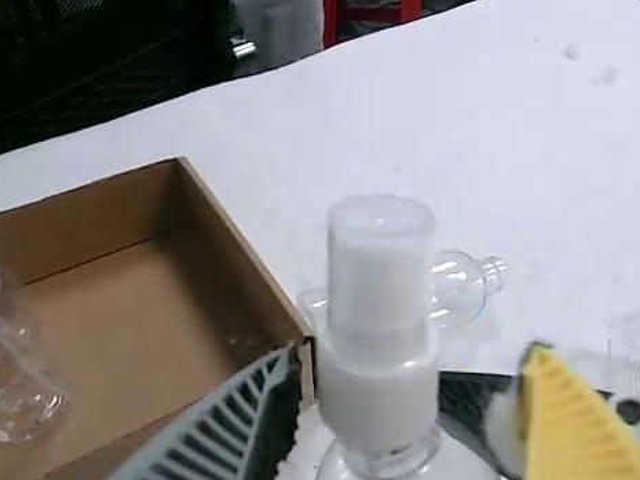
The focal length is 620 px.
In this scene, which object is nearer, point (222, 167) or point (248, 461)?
point (248, 461)

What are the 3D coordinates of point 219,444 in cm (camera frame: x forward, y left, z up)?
(10.0, 1.6, -3.3)

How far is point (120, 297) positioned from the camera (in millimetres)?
334

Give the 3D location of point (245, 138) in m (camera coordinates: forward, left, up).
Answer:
(0.419, 0.050, 0.068)

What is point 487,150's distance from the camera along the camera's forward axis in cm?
40.9

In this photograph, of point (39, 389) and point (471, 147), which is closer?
point (39, 389)

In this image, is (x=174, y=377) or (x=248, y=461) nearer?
(x=248, y=461)

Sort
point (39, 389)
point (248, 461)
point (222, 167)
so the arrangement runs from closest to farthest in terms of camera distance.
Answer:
1. point (248, 461)
2. point (39, 389)
3. point (222, 167)

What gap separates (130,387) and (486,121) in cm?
28.5

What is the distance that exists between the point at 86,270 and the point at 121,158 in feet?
0.325

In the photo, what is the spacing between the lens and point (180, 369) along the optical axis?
1.002ft

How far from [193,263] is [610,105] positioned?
31.0 centimetres

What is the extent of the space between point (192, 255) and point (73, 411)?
3.97 inches

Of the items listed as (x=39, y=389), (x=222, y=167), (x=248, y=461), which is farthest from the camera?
(x=222, y=167)

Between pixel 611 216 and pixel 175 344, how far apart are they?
0.845 ft

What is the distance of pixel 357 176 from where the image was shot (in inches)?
15.65

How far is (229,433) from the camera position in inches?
4.05

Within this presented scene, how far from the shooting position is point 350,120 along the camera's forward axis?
431 mm

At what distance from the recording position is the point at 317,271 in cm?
35.2

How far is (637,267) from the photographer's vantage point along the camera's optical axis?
34.1cm

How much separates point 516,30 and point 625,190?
18.2 centimetres

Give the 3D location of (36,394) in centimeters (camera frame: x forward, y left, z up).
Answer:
(28.6, 12.8, -6.9)

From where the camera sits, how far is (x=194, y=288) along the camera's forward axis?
337 millimetres
